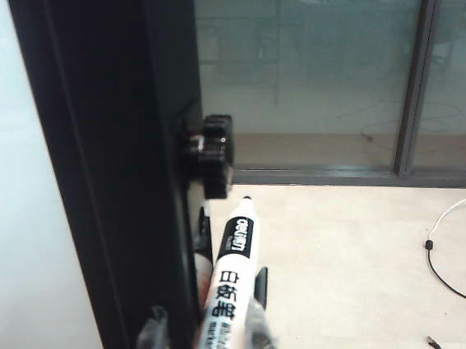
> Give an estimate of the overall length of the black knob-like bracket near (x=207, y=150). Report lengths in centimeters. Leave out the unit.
2.1
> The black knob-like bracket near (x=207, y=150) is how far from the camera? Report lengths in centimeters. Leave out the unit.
9.0
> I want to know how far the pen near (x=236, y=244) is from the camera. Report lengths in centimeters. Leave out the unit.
13.6
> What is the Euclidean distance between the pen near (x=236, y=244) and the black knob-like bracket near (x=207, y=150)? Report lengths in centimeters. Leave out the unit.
5.6
